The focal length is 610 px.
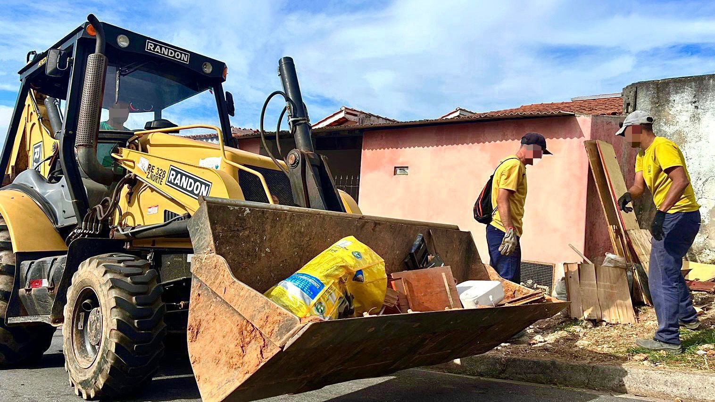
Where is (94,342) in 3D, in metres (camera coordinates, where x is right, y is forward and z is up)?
(-1.81, 4.21, -0.98)

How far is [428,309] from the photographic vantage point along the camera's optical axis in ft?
13.2

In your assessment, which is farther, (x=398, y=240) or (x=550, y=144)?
(x=550, y=144)

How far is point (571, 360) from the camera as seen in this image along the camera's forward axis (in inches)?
195

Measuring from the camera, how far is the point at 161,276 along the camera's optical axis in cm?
474

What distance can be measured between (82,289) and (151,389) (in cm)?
89

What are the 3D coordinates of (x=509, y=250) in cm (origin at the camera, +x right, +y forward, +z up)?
(133, 534, -43)

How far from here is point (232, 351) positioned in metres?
3.05

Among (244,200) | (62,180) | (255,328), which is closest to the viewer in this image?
(255,328)

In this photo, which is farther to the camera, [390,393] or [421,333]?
[390,393]

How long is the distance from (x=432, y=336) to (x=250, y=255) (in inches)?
46.9

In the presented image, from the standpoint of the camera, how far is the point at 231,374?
9.92 ft

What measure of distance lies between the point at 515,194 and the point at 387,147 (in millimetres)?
7690

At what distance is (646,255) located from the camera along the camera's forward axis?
788 centimetres

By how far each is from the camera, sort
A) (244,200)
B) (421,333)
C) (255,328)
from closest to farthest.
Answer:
1. (255,328)
2. (421,333)
3. (244,200)

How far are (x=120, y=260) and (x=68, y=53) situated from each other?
8.18 ft

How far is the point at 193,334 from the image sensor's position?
328 cm

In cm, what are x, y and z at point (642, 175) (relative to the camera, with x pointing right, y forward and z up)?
(247, 530, 23)

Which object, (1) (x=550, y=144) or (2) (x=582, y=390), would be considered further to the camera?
(1) (x=550, y=144)

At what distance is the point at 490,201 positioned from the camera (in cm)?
588

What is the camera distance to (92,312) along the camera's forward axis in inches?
168

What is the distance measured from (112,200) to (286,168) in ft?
4.98

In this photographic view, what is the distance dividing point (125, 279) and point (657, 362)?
3912mm
